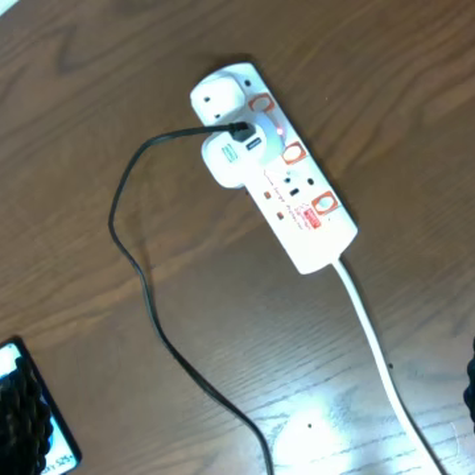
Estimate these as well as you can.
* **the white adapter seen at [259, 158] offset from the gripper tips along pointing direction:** 284 mm
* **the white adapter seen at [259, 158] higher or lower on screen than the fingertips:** higher
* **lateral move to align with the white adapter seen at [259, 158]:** right by 13 mm
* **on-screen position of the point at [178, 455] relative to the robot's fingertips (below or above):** below
